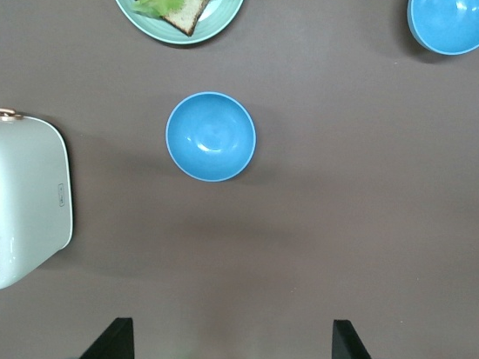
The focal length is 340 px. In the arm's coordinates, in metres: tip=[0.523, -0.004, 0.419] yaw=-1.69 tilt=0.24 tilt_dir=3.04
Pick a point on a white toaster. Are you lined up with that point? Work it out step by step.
White toaster: pixel (23, 225)
Where the gripper would land: (247, 161)
Offset right in the image ≈ -0.307 m
Offset up in the image ≈ -0.063 m
Image right, in the arm's axes = (cos(yaw), sin(yaw)) = (cos(-1.69), sin(-1.69)) = (-0.119, -0.993)
Image up, in the arm's axes = (-sin(yaw), cos(yaw)) = (0.993, -0.119)
Move = offset right × image right + offset up × image up = -0.307 × (-0.119, -0.993) + (-0.063) × (0.993, -0.119) = (-0.026, 0.312) m
Target = tip + move = (0.523, -0.004) + (-0.026, 0.312) = (0.497, 0.308) m
Distance to move = √((-0.026)² + 0.312²) = 0.313 m
Lined up (within 0.02 m)? 0.313 ≥ 0.02, so no
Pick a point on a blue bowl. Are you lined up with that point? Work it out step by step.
Blue bowl: pixel (210, 128)
Where the gripper would land: (247, 161)
Offset right in the image ≈ -0.059 m
Offset up in the image ≈ 0.046 m
Image right, in the arm's axes = (cos(yaw), sin(yaw)) = (cos(-1.69), sin(-1.69)) = (-0.119, -0.993)
Image up, in the arm's axes = (-sin(yaw), cos(yaw)) = (0.993, -0.119)
Move = offset right × image right + offset up × image up = -0.059 × (-0.119, -0.993) + 0.046 × (0.993, -0.119) = (0.053, 0.053) m
Target = tip + move = (0.523, -0.004) + (0.053, 0.053) = (0.576, 0.049) m
Distance to move = √(0.053² + 0.053²) = 0.075 m
Lined up (within 0.02 m)? 0.075 ≥ 0.02, so no
